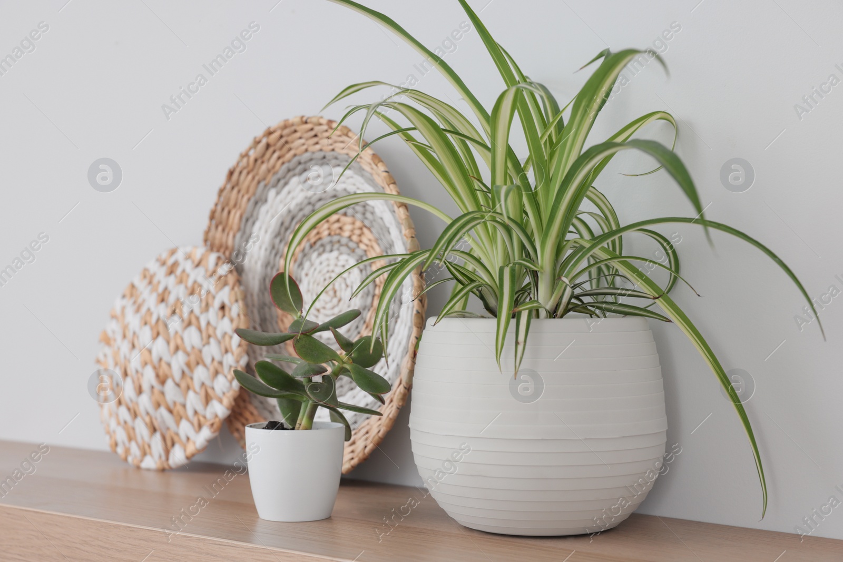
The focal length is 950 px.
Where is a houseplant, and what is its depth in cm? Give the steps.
Position in the image: (303, 408)
Edges: (290, 519), (297, 285)
Apparent span = sqrt((297 - 290)^2 + (519 - 285)^2) = 234 px
Actual span ≈ 17.0 cm
Distance from the camera = focal length * actual span / apparent span = 950 * 17.0 / 234 = 69.0 cm
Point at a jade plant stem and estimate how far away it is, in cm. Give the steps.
Position in the image: (314, 405)
Edges: (297, 429), (344, 356)
Apparent span = sqrt((344 - 297)^2 + (429 - 356)^2) = 87 px
Actual span ≈ 6.4 cm
Distance from the camera = focal length * actual span / apparent span = 950 * 6.4 / 87 = 69.9 cm
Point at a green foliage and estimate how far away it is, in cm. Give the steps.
Position in the image: (312, 364)
Edges: (238, 328), (379, 414)
Apparent span = sqrt((379 - 238)^2 + (414 - 328)^2) = 165 px
Actual span ≈ 12.2 cm
Distance from the camera = focal length * actual span / apparent span = 950 * 12.2 / 165 = 70.2 cm
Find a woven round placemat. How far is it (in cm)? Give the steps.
Position in the image: (326, 251)
Edges: (283, 122), (369, 453)
Apparent span = sqrt((369 - 283)^2 + (453 - 122)^2) = 342 px
Actual span ≈ 30.3 cm
Distance from the camera = focal length * actual span / apparent span = 950 * 30.3 / 342 = 84.2 cm
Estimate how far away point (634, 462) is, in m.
0.623
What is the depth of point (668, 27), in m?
0.706
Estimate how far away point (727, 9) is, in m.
0.687
